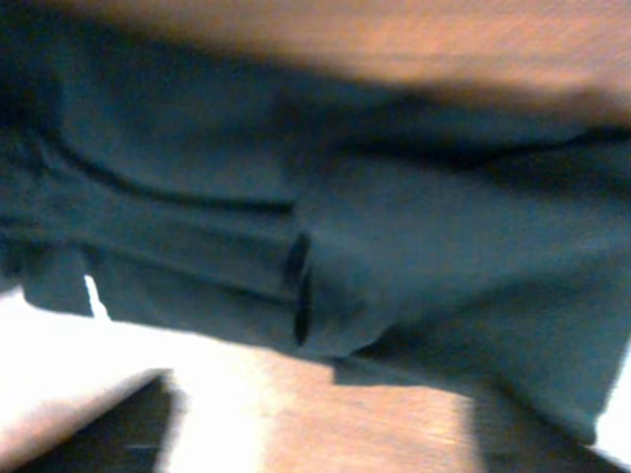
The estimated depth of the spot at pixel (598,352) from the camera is 176 mm.
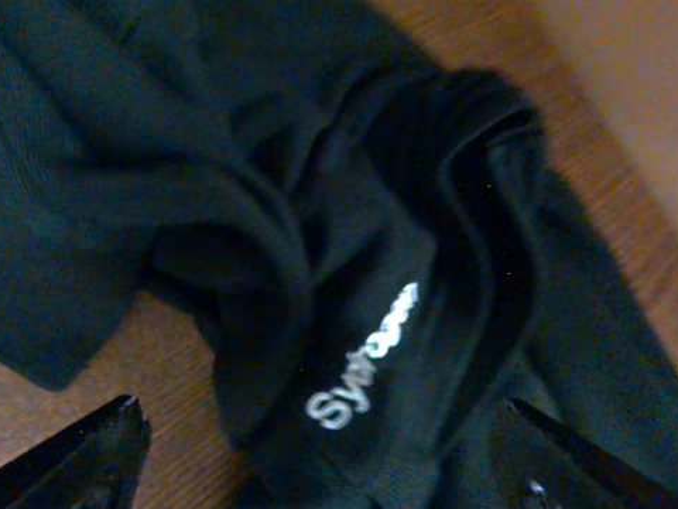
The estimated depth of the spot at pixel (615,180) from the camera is 234 mm.
